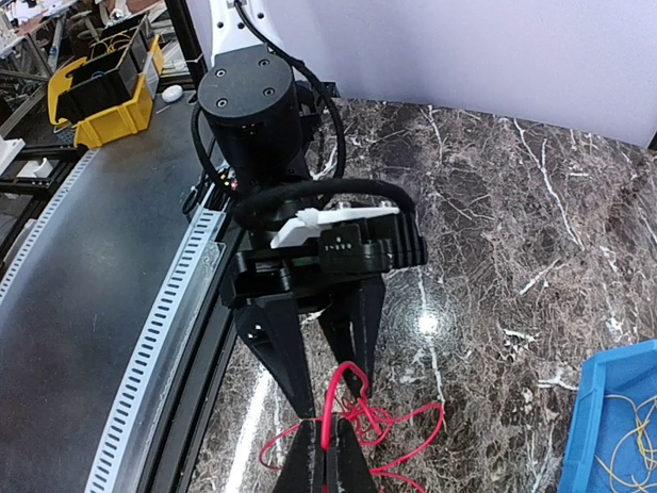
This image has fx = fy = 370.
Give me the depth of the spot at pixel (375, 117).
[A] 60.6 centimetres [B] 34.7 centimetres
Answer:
A
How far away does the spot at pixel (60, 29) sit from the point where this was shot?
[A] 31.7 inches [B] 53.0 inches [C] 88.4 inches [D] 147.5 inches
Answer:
C
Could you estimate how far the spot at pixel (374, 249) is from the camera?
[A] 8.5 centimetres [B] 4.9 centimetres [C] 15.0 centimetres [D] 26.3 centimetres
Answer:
C
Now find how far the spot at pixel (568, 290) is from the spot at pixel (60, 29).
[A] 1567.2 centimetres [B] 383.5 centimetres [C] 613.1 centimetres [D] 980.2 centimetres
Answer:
B
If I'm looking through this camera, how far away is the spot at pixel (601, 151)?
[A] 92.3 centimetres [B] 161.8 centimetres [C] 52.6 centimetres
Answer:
C
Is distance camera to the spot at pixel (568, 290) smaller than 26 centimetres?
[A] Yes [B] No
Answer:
B
